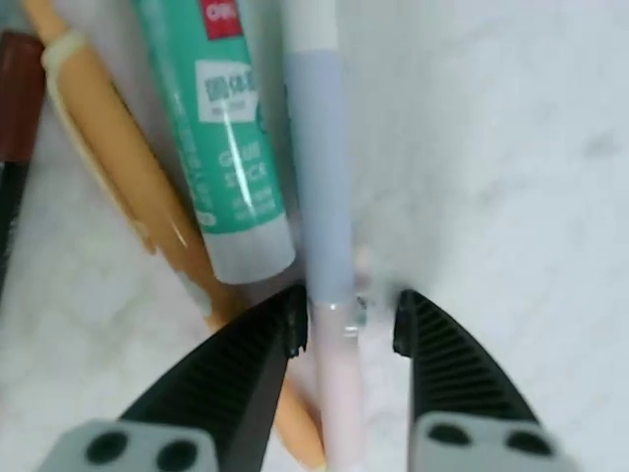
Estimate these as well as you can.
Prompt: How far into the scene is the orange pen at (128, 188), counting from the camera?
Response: Somewhere near 104 millimetres.

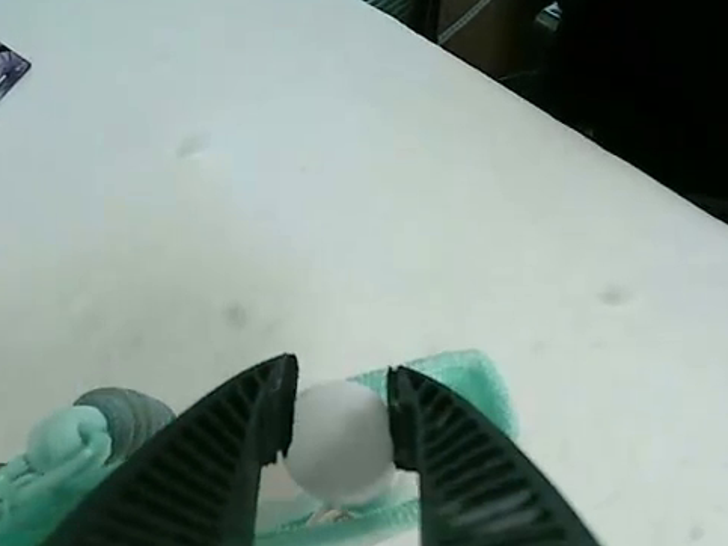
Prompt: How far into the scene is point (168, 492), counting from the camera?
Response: Somewhere near 93 millimetres.

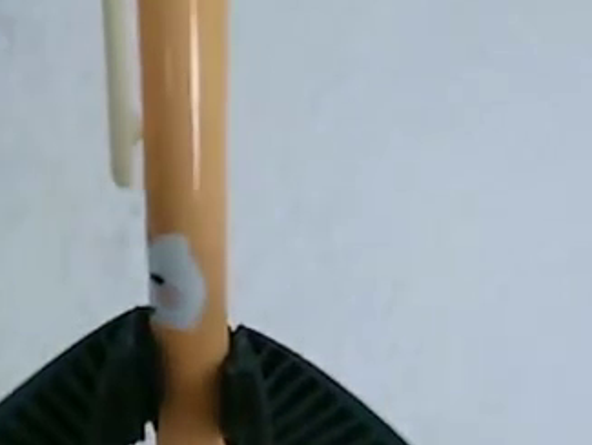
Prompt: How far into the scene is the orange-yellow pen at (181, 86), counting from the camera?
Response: Somewhere near 106 millimetres.

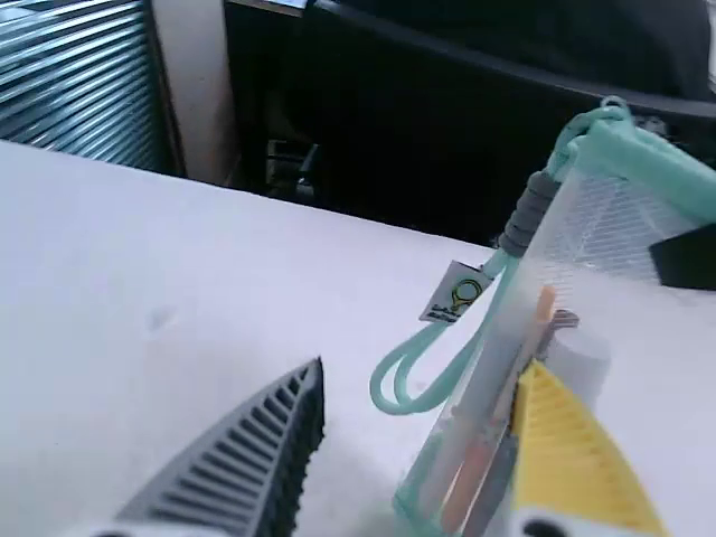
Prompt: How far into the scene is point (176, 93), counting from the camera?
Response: Somewhere near 1059 millimetres.

